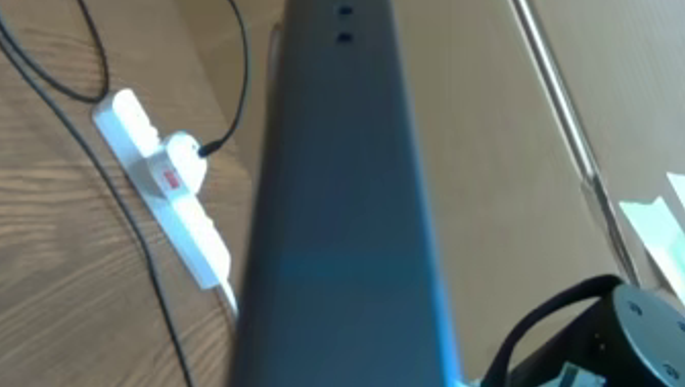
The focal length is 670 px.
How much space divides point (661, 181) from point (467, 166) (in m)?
0.248

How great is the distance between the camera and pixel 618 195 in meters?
0.916

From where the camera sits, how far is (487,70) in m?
0.922

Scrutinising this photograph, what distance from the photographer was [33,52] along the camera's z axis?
1.703 ft

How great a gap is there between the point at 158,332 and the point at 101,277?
76 millimetres

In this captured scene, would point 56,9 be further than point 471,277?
No

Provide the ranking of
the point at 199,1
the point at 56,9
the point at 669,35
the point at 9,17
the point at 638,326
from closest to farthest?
the point at 638,326 → the point at 9,17 → the point at 56,9 → the point at 669,35 → the point at 199,1

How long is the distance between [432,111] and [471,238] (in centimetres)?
18.5

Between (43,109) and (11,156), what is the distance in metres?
0.075

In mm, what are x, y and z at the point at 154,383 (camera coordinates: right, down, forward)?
(-144, 145, 492)

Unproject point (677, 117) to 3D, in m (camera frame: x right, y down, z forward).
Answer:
(0.429, -0.096, 0.895)

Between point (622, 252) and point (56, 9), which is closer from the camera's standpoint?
point (56, 9)

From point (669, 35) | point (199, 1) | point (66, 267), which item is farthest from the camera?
point (199, 1)

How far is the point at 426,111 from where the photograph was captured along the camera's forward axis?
0.940 metres

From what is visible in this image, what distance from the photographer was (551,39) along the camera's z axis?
906mm

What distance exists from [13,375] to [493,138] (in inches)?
28.27

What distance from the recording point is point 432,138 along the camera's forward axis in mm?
943

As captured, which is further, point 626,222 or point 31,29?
point 626,222

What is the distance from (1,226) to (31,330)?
6.8cm

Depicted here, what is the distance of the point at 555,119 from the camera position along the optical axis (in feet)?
3.006

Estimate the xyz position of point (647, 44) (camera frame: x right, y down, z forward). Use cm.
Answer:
(38.7, -19.0, 89.0)

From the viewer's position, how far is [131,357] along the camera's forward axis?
47.5 cm

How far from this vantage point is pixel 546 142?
36.23 inches
